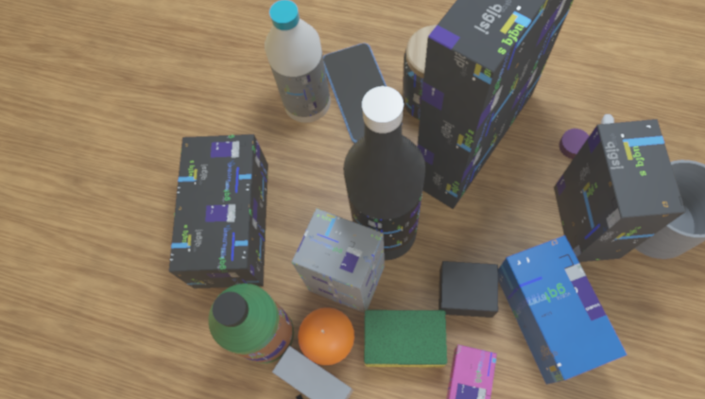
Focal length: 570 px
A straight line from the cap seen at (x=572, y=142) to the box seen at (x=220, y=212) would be 17.2 inches long.
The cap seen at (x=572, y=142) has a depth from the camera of 28.1 inches.
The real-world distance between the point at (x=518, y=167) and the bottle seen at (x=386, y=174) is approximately 11.7 inches.
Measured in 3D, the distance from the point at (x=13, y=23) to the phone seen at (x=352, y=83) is 20.2 inches.
